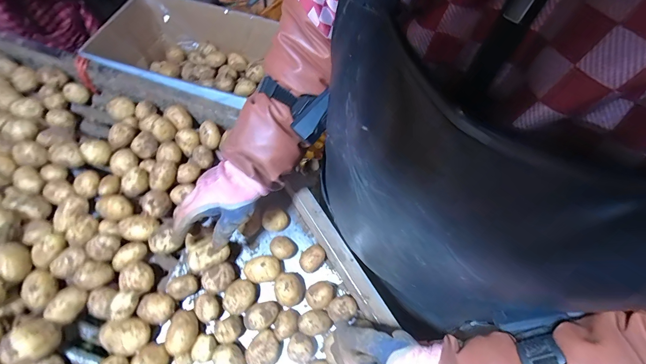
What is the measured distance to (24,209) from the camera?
497mm

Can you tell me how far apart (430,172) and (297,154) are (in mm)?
254

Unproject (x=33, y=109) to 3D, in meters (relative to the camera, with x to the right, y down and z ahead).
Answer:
(-0.551, -0.138, 0.592)

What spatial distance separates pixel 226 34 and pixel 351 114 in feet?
2.457

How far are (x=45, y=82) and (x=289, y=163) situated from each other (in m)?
0.576

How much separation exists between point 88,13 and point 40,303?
738mm

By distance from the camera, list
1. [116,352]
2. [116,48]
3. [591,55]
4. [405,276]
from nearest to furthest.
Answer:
[591,55], [405,276], [116,352], [116,48]

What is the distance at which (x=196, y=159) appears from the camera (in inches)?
22.73

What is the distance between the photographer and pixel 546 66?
120mm

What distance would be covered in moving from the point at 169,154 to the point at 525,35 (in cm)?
56.4

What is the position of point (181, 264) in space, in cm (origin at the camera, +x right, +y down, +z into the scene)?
(-23.4, 13.6, 51.5)

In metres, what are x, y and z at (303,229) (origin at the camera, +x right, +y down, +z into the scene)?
(-0.035, 0.085, 0.556)

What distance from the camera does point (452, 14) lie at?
0.136m

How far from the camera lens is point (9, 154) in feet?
1.775

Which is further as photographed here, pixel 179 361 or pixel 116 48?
pixel 116 48

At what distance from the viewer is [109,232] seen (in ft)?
1.642

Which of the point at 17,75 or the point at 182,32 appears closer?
the point at 17,75

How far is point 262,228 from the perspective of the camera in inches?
21.71

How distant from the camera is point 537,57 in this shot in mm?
123

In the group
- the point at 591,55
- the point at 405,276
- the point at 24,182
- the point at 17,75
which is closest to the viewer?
the point at 591,55

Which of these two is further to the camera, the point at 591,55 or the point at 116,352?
the point at 116,352

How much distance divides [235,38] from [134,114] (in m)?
0.370

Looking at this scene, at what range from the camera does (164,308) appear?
448 millimetres
